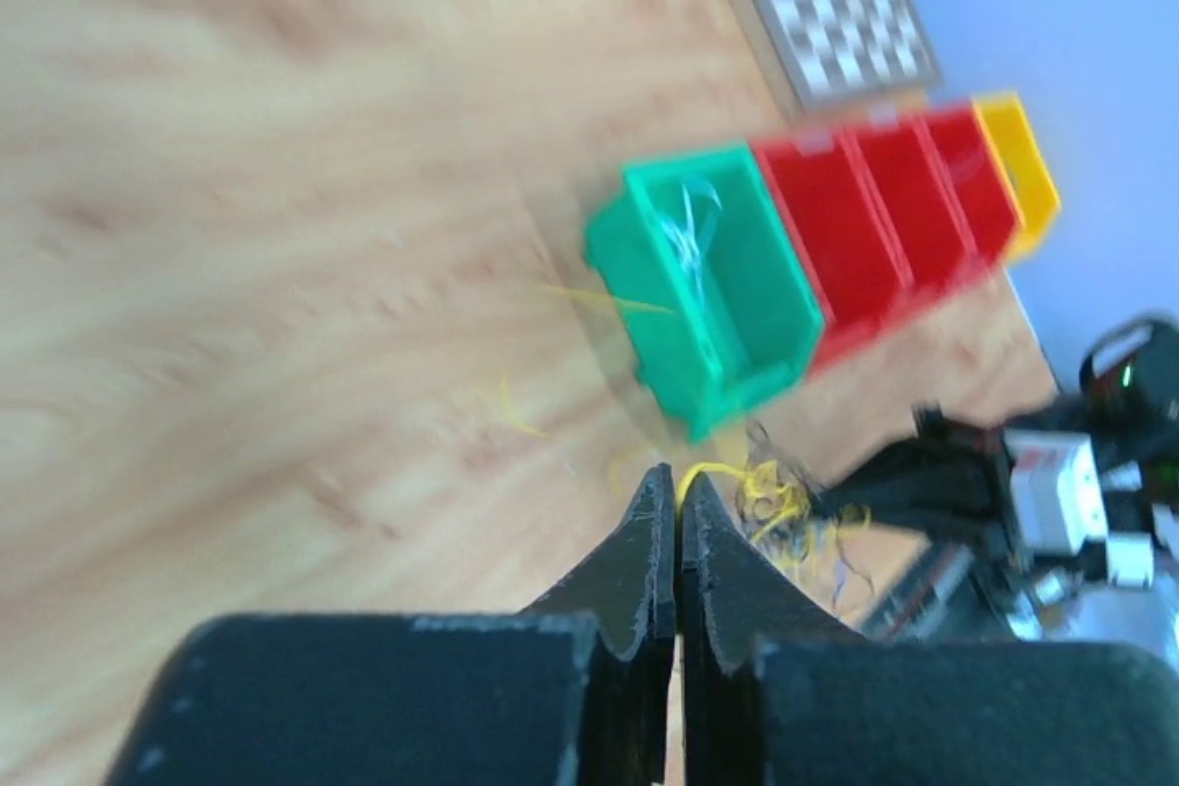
- width of the green bin: 5 in
- estimated depth of the green bin: 17 in
- physical length of the green bin: 7 in
